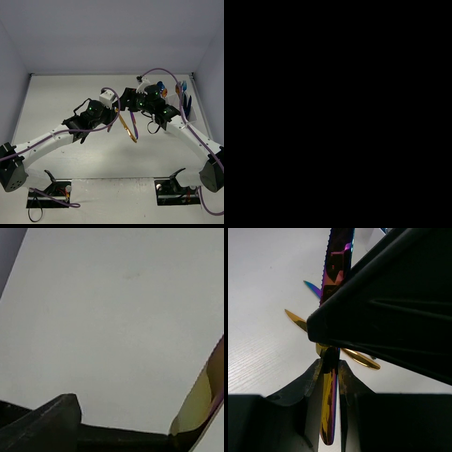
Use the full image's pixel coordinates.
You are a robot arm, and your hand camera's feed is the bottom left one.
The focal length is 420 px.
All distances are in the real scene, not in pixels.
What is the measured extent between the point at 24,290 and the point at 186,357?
33.8cm

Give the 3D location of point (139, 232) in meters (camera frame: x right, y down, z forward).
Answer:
(0.036, -0.133, 0.526)

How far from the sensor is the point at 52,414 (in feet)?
0.411

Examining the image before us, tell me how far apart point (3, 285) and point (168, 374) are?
0.420m

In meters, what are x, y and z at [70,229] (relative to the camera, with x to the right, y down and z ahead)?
(-0.059, -0.160, 0.630)

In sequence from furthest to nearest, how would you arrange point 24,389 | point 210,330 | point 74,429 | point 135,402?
point 24,389
point 135,402
point 210,330
point 74,429

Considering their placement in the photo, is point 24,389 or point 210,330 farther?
point 24,389

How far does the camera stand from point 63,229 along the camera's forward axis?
2.111ft

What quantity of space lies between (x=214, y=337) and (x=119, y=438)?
0.260m

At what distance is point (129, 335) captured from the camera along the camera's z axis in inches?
19.80

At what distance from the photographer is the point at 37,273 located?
2.188 ft

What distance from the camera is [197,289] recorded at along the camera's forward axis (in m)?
0.444

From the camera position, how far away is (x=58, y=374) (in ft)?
1.913

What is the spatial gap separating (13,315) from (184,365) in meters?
0.349

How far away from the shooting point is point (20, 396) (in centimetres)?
63.5

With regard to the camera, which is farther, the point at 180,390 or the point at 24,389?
the point at 24,389

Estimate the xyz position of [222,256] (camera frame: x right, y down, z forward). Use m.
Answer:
(0.115, -0.087, 0.430)

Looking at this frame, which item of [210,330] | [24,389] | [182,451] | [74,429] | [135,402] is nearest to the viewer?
[74,429]

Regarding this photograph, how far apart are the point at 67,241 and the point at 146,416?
299 mm

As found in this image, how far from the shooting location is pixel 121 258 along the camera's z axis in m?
0.540

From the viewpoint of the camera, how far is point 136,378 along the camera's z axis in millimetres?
481

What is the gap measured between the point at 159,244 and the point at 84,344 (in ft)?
0.526
